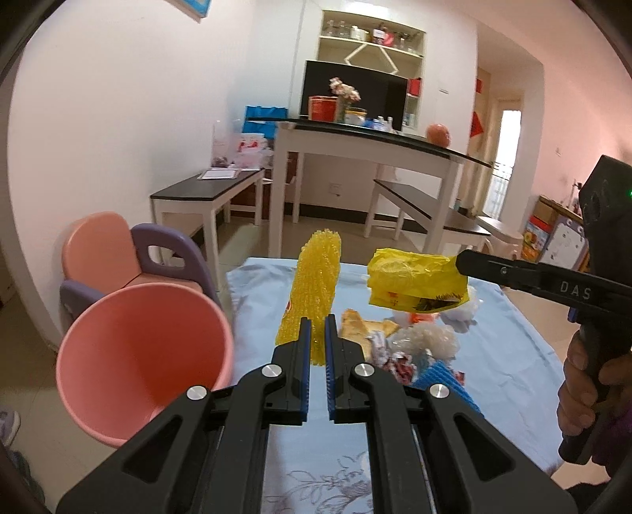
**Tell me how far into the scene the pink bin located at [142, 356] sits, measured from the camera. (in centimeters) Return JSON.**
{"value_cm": 27.4}

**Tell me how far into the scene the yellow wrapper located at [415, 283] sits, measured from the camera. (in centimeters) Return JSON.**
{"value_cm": 16.6}

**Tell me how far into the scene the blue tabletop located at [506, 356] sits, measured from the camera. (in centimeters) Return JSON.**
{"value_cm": 26.7}

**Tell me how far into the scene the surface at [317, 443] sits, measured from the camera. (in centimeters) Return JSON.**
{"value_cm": 16.7}

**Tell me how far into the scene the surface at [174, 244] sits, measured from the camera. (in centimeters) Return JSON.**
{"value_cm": 64.9}

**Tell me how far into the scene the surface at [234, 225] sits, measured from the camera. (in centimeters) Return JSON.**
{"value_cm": 173.8}

